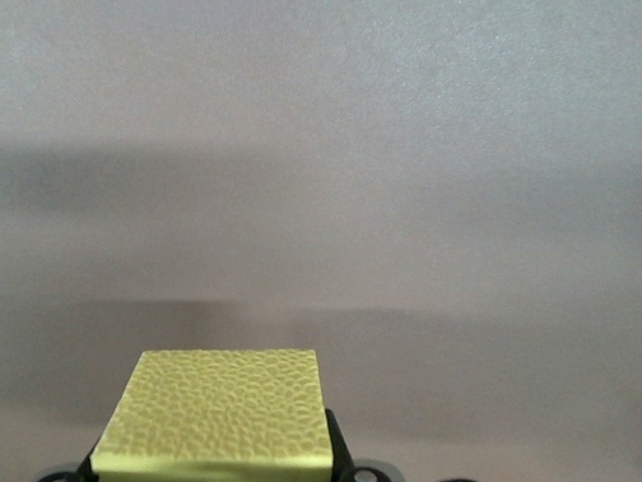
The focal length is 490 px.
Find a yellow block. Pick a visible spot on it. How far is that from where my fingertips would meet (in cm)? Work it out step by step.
Where the fingertips would meet: at (225, 429), depth ≈ 16.4 cm
Yellow block: at (210, 460), depth ≈ 11.4 cm
Ahead = object depth - fingertip depth = 11.4 - 16.4 = -5.0 cm
Right of the fingertips ≈ 0.0 cm
Down from the fingertips ≈ -1.1 cm
Straight-line distance = √(ahead² + right² + down²) = √((-5.0)² + 0.0² + (-1.1)²) = 5.1 cm
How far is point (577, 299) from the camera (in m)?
0.242
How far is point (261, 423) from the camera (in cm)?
12.6
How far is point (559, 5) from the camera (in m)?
0.208
